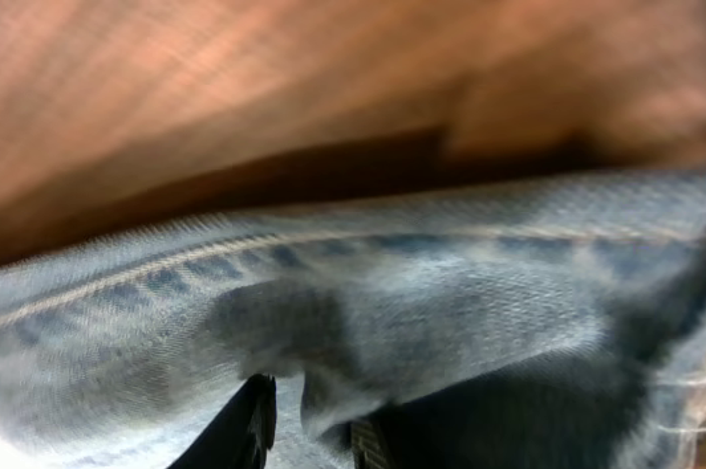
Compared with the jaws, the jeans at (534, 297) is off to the right.
